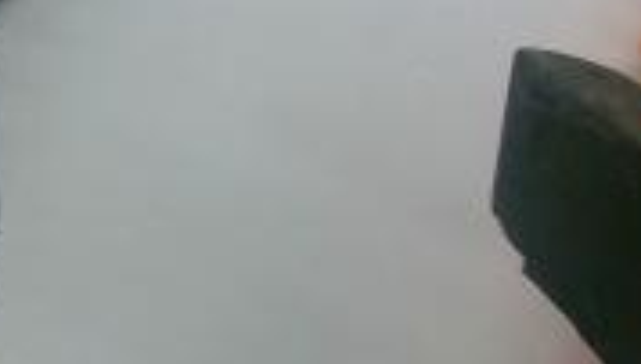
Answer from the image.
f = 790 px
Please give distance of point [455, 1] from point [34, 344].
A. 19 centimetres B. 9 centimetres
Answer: A
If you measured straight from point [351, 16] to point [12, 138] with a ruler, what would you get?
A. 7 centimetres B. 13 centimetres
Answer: B
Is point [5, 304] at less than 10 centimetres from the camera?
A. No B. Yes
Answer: A
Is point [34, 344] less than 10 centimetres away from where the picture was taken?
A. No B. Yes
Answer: A
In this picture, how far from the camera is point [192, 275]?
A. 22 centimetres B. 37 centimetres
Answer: A
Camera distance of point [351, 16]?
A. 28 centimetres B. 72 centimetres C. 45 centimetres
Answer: A
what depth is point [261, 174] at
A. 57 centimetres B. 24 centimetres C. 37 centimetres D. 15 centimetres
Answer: B
